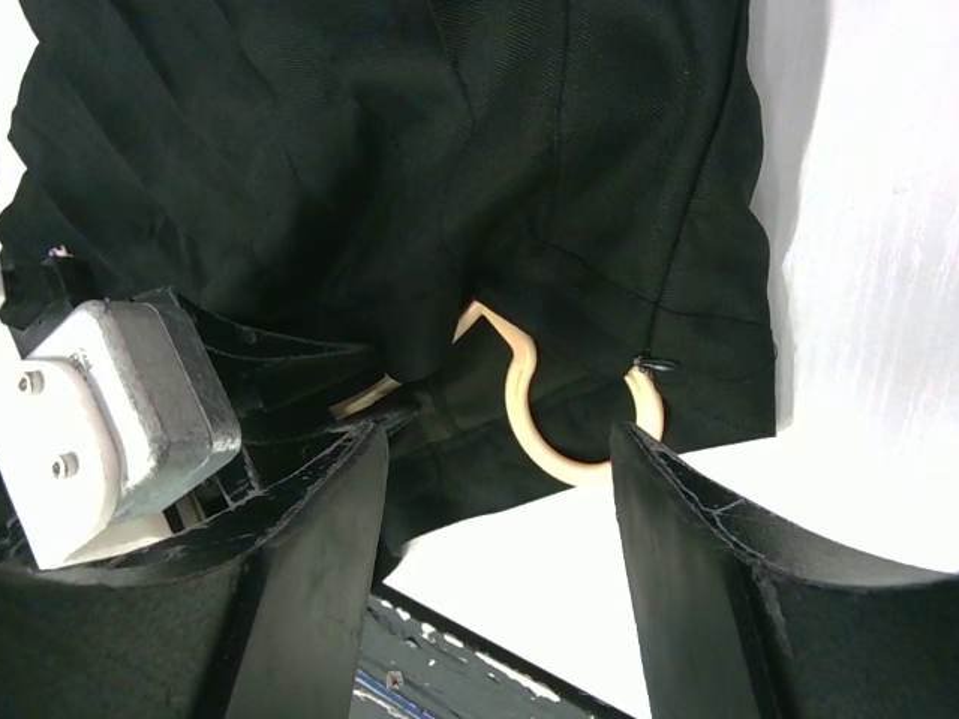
the plain black garment at (345,164) lateral displacement relative to the gripper	Left: 6.0 cm.
the plain black garment at (345,164) along-axis offset from fingertips	13.7 cm.
